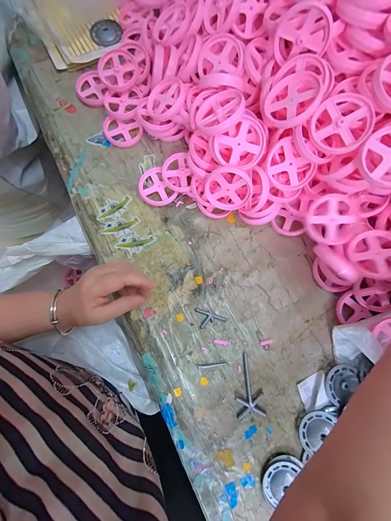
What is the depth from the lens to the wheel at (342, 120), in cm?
26.8
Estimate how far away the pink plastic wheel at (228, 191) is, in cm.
32.2
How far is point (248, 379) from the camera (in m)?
0.328
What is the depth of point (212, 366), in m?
0.330
